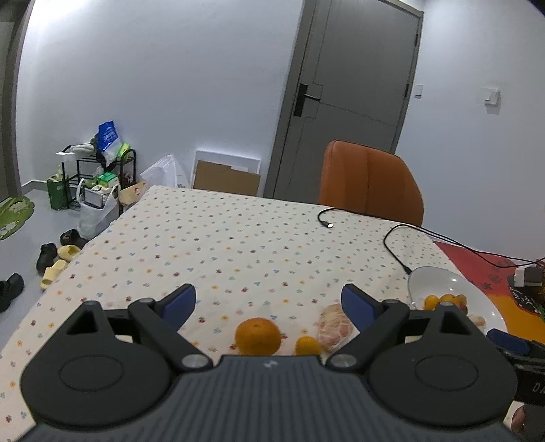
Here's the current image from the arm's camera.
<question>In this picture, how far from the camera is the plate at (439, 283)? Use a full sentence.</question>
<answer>The plate at (439, 283) appears at a camera distance of 357 millimeters.</answer>
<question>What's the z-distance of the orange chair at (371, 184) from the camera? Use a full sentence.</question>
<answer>Relative to the camera, the orange chair at (371, 184) sits at a depth of 782 millimeters.</answer>
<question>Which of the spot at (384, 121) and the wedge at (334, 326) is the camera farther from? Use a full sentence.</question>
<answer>Of the two, the spot at (384, 121) and the wedge at (334, 326), the farther is the spot at (384, 121).</answer>
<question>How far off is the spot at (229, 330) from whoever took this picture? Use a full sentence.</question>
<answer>From where the picture was taken, the spot at (229, 330) is about 249 millimeters away.</answer>
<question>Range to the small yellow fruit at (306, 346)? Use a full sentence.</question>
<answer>The picture puts the small yellow fruit at (306, 346) at a depth of 227 millimeters.</answer>
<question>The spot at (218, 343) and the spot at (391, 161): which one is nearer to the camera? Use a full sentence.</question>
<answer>Between the spot at (391, 161) and the spot at (218, 343), the nearer to the camera turns out to be the spot at (218, 343).</answer>
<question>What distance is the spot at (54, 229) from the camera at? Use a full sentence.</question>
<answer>The range from the camera to the spot at (54, 229) is 1384 millimeters.</answer>
